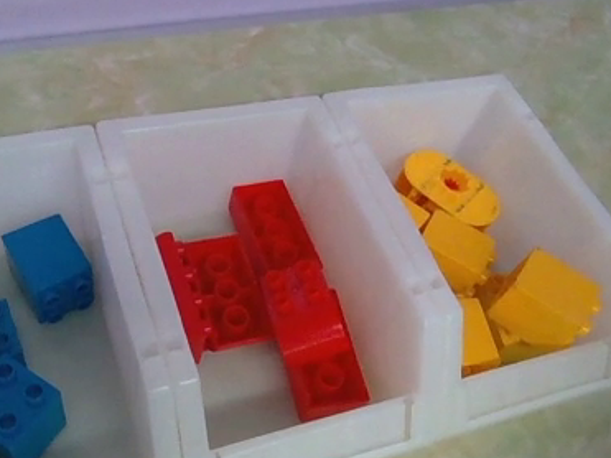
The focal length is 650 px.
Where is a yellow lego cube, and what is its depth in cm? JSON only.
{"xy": [547, 302], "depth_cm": 32.0}
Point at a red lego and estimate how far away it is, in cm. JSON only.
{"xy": [272, 231], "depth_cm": 36.3}
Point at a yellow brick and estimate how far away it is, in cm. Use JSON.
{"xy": [478, 350], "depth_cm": 32.6}
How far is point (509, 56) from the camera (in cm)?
52.5
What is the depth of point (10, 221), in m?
0.333
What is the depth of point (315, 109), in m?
0.340
